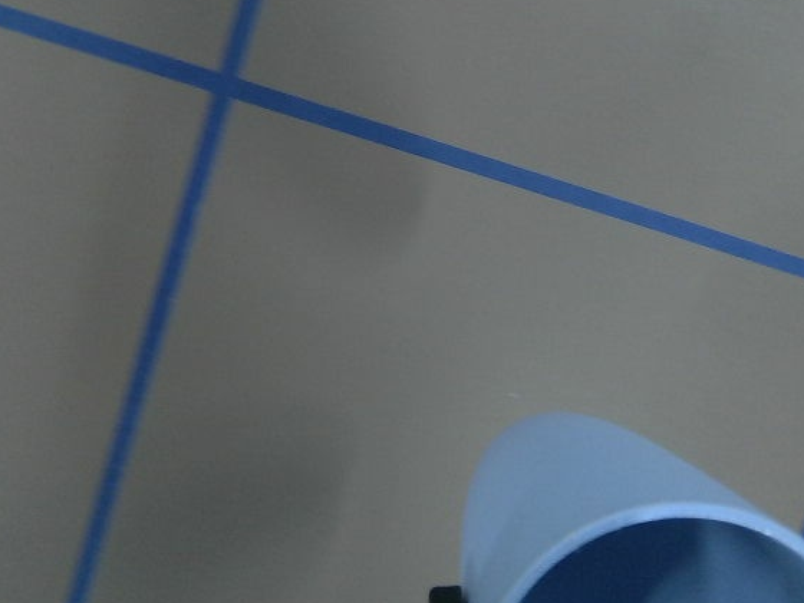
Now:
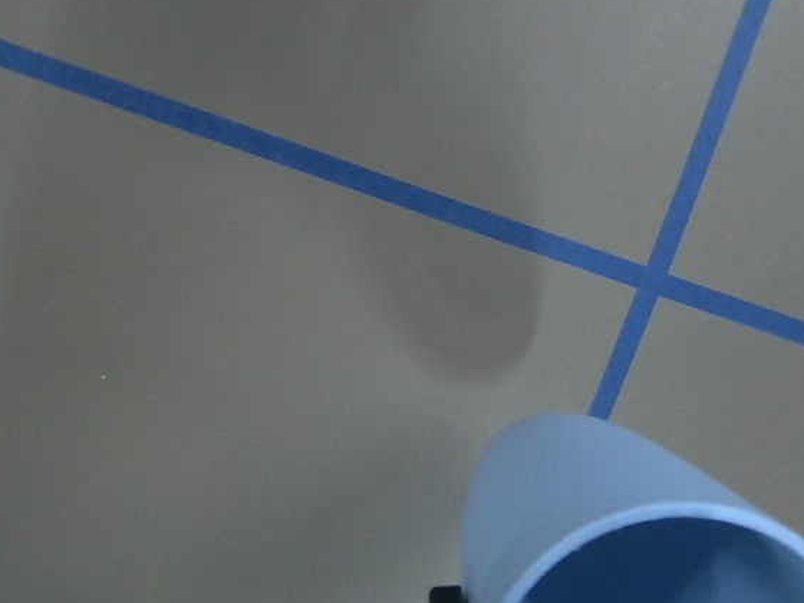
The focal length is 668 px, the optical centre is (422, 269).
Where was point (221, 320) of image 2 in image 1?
[606, 349]
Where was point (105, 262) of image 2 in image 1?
[525, 310]
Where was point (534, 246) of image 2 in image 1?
out of view
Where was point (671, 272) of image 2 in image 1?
out of view
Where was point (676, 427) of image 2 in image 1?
out of view
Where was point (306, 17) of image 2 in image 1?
[680, 123]
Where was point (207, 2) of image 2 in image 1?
[611, 115]
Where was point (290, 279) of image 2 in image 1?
[658, 315]
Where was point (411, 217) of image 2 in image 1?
[746, 265]
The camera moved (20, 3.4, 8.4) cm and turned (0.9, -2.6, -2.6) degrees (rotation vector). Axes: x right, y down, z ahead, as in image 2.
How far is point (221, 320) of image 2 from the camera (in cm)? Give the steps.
Match in image 1: (606, 349)
Lens distortion: small
Without the rotation = (606, 349) rotated by (-0.9, 2.6, 2.6) degrees = (635, 370)
Disparity in x = 635 - 221 = 414 px
Pixels from centre = 635 - 422 = 213 px
Depth = (focal length × move right - pixels from centre × move ahead) / disparity = (668 × 20 - 213 × 8.4) / 414 = (13360 - 1789.2) / 414 = 11570.8 / 414 = 27.9 cm
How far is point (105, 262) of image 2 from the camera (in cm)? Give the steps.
Match in image 1: (525, 310)
Lens distortion: small
Without the rotation = (525, 310) rotated by (-0.9, 2.6, 2.6) degrees = (554, 326)
Disparity in x = 554 - 105 = 449 px
Pixels from centre = 554 - 422 = 132 px
Depth = (focal length × move right - pixels from centre × move ahead) / disparity = (668 × 20 - 132 × 8.4) / 449 = (13360 - 1108.8) / 449 = 12251.2 / 449 = 27.3 cm
